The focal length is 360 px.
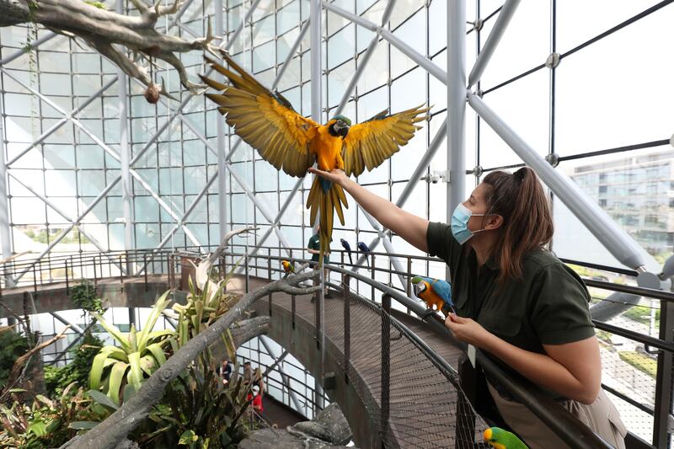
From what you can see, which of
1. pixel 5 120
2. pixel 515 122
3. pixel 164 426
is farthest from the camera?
pixel 5 120

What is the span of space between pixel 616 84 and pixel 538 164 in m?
0.82

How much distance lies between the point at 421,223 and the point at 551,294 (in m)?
0.49

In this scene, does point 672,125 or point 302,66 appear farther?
point 302,66

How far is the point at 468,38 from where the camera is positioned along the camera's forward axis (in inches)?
191

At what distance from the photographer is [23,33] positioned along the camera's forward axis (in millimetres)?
12562

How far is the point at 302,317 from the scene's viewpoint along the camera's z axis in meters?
4.55

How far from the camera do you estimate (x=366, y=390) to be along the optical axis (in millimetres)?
2363

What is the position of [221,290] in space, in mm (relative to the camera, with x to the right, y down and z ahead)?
(-1635, 928, 5059)

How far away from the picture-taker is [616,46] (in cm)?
291

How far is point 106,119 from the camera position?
13.3m

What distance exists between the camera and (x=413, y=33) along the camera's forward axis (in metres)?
6.08

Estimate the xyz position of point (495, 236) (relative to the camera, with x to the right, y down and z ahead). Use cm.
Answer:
(41, 3, 91)

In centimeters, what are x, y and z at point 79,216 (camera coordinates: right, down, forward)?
(-934, -31, 1300)

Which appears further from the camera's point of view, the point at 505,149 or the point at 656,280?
the point at 505,149

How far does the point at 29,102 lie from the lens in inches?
500

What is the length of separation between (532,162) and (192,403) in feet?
12.4

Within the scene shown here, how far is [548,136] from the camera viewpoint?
3539 millimetres

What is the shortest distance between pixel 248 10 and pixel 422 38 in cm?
740

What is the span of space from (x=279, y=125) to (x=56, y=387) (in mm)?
6965

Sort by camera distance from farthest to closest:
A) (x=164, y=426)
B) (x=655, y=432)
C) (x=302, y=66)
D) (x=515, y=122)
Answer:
(x=302, y=66), (x=515, y=122), (x=164, y=426), (x=655, y=432)

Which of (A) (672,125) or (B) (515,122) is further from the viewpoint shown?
(B) (515,122)

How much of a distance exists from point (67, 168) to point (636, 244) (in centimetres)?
1628
